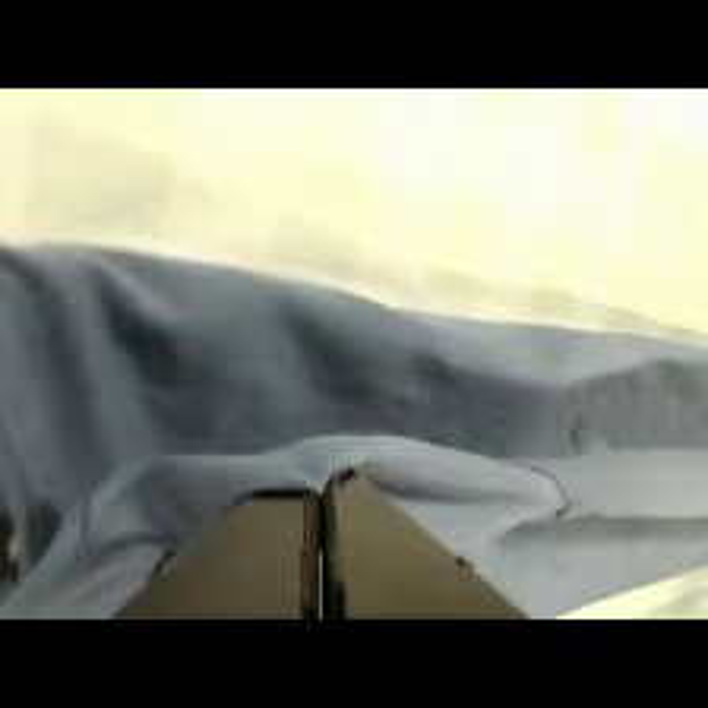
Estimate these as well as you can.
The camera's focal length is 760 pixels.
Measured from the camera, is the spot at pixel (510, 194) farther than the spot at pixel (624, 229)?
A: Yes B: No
B
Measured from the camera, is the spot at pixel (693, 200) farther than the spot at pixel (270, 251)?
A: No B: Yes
B
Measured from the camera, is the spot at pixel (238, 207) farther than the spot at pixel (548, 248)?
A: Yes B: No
B
